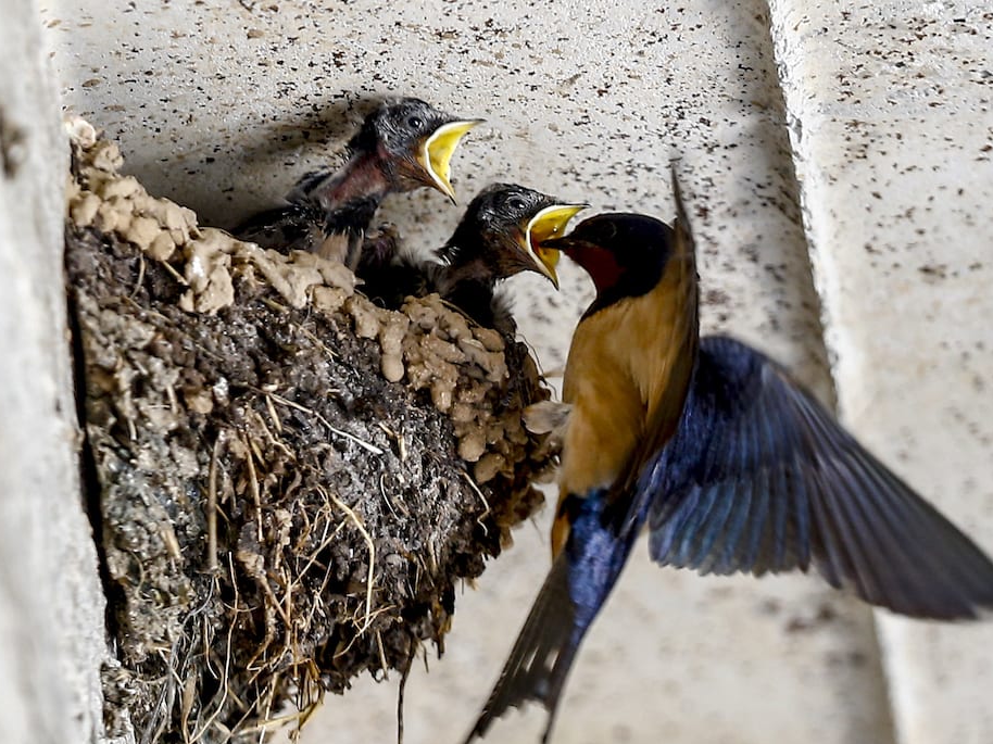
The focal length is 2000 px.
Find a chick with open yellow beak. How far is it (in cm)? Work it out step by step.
Pixel: (362, 181)
Endpoints: (263, 247), (479, 122)
Size in pixels = √((479 - 263)² + (247 - 122)²) = 250 px
Actual size ≈ 6.8 cm
Distance from the camera = focal length · actual size / size in pixels = 2000 · 6.8 / 250 = 54.4 cm
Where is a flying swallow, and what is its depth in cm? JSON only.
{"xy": [705, 479], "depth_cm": 53.3}
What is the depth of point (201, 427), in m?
0.472
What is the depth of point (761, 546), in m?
0.519
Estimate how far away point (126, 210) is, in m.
0.463
